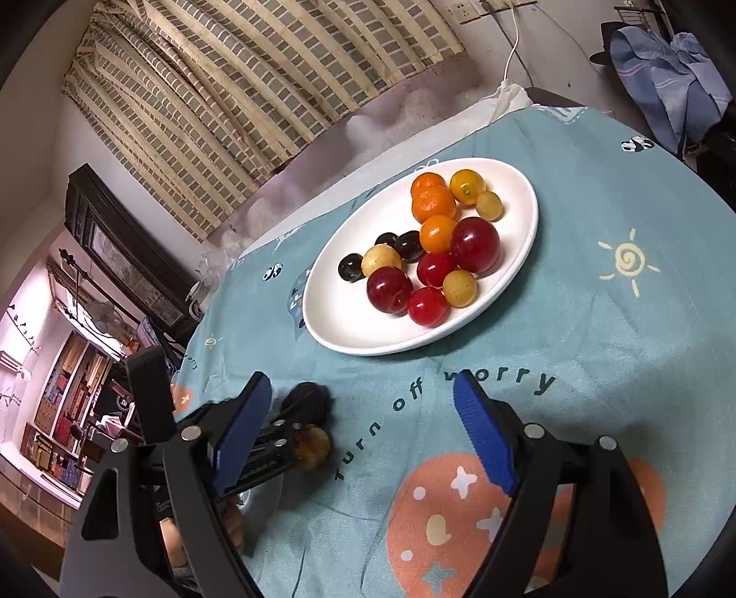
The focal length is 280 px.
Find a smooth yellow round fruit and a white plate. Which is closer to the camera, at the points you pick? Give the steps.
Smooth yellow round fruit: at (379, 256), depth ≈ 25.3 cm
White plate: at (341, 316), depth ≈ 28.6 cm
Compare the depths: 25.3 < 28.6
Closer: smooth yellow round fruit
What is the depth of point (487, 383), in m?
0.16
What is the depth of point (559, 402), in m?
0.12
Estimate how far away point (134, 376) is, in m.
0.12
